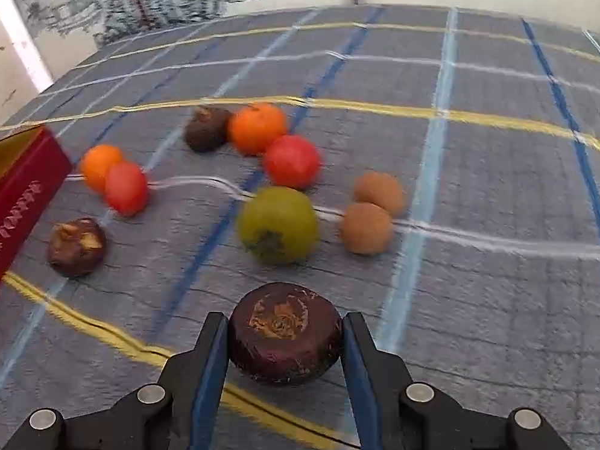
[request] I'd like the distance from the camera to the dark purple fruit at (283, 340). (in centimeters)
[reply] 10.7 centimeters
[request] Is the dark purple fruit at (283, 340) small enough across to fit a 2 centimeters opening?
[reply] Nope
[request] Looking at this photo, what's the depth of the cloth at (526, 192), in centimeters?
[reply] 17.6 centimeters
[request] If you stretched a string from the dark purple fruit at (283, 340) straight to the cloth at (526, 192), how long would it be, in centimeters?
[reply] 16.2 centimeters
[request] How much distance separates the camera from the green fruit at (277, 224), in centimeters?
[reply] 16.0 centimeters
